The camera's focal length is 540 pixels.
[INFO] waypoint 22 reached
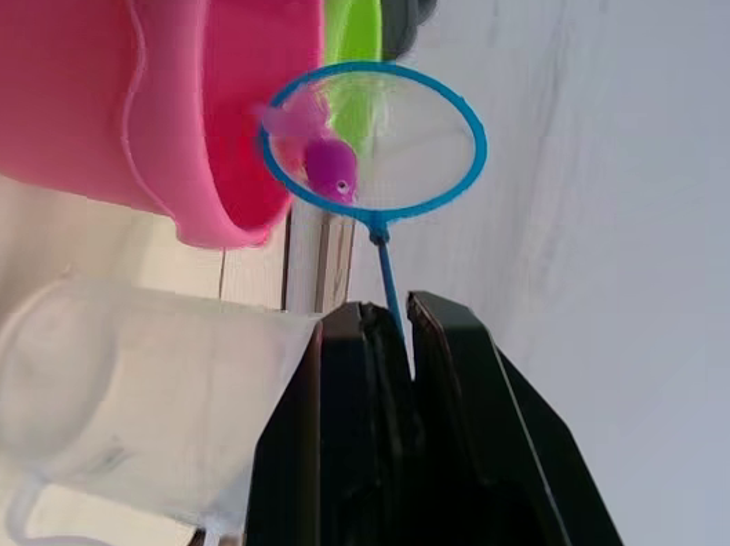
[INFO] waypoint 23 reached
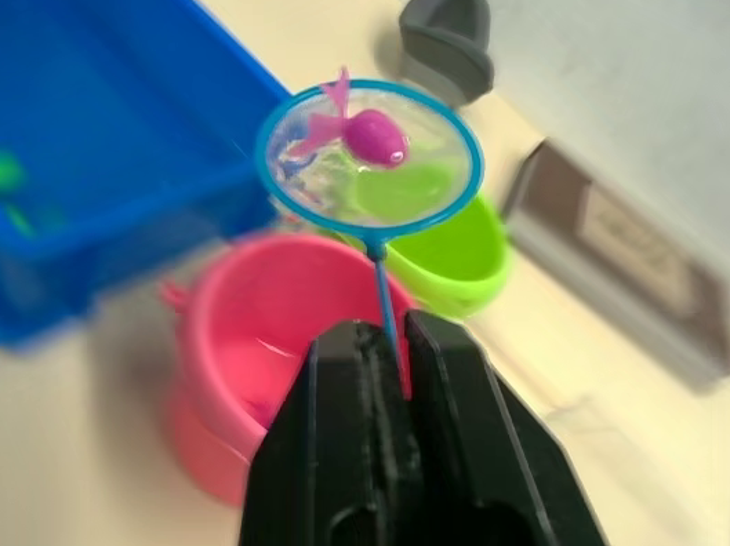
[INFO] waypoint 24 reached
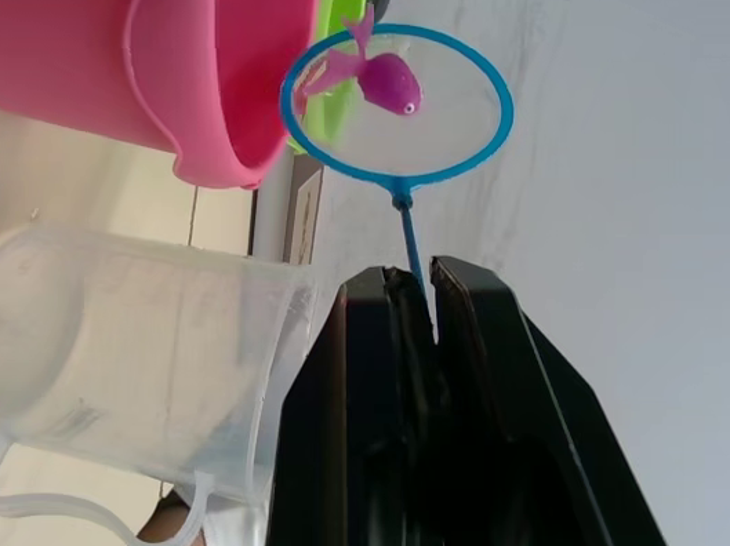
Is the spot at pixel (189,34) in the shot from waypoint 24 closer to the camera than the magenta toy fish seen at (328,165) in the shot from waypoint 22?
yes
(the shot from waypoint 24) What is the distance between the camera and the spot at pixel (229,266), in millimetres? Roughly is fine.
208
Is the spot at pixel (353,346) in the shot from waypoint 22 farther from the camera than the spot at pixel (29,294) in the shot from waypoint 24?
no
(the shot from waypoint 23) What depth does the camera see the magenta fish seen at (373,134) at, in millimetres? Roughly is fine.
189
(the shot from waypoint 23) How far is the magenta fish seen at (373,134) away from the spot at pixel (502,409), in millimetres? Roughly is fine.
139
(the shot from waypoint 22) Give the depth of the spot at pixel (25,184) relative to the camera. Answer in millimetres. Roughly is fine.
201
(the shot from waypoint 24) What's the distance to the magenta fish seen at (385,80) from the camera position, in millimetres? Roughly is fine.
181
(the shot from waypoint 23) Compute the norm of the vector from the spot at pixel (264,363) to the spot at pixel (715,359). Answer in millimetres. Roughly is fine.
473
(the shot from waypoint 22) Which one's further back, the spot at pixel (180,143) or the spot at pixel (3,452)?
spot at pixel (3,452)
